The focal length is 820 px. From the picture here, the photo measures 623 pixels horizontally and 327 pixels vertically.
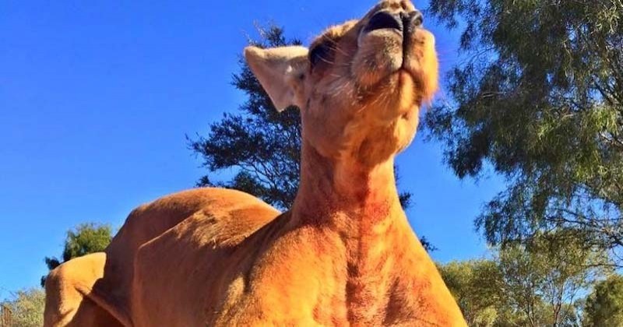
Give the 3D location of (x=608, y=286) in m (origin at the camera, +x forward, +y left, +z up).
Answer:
(40.47, -14.65, -6.05)

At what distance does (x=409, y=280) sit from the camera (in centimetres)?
418

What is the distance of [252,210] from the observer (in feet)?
19.2

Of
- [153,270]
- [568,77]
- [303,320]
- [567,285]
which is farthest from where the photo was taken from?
[567,285]

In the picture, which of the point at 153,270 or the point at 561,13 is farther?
the point at 561,13

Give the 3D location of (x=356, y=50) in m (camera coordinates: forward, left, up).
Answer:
(4.06, -0.22, 0.56)

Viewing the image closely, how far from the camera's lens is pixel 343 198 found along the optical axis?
4.18m

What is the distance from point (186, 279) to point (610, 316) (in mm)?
39468

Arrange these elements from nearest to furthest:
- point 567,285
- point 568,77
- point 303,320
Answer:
1. point 303,320
2. point 568,77
3. point 567,285

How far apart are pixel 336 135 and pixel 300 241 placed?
1.86 ft

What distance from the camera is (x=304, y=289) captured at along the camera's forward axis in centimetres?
400

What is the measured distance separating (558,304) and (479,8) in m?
26.5

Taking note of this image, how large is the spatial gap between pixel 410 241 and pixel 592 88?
18.2m

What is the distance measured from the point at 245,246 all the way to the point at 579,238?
68.0 feet

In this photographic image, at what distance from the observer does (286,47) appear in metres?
5.34

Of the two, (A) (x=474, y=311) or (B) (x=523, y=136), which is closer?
(B) (x=523, y=136)

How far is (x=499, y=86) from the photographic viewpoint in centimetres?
2209

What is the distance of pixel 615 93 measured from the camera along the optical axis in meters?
22.0

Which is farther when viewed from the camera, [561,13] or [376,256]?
[561,13]

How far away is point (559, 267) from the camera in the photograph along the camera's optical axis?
1399 inches

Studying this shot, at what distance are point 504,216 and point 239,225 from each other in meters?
17.6

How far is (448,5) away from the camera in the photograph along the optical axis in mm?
24547

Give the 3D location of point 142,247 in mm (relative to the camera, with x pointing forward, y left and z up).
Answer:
(6301, 1300, -643)
